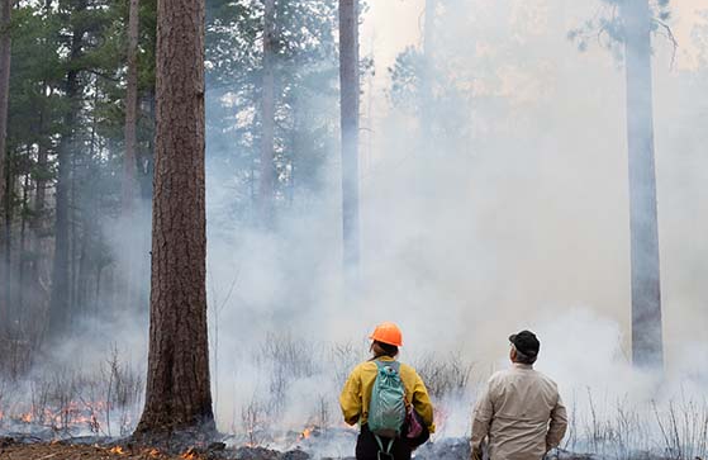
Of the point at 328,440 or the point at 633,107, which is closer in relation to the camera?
the point at 328,440

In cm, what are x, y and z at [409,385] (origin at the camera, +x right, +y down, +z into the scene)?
(38, 104, 658)

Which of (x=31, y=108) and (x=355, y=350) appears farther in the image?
(x=31, y=108)

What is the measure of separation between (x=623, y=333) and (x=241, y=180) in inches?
980

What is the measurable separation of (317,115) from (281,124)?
73.1 inches

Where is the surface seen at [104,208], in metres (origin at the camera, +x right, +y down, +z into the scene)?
(-9.66, -0.87, 39.20)

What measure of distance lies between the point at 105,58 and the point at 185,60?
19.1 meters

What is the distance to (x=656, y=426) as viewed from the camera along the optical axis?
1163 cm

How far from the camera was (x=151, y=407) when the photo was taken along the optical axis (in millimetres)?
10687

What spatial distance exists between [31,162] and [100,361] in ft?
53.7

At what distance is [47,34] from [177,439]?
2228 centimetres

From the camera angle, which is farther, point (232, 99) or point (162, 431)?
point (232, 99)

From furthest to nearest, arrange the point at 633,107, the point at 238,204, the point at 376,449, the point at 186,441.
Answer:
the point at 238,204 → the point at 633,107 → the point at 186,441 → the point at 376,449

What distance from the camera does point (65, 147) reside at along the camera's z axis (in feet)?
123

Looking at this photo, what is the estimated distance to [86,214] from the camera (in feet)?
131

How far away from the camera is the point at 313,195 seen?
116 feet

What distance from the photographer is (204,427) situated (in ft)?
34.7

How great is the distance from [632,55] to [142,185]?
67.6 ft

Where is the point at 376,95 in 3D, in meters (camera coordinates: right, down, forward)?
(1.07, -6.24, 45.38)

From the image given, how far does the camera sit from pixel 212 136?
35.0 meters

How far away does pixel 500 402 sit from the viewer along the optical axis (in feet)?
22.3

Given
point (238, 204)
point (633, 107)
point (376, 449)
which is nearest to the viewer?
point (376, 449)

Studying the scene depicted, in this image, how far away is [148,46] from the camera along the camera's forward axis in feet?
87.2
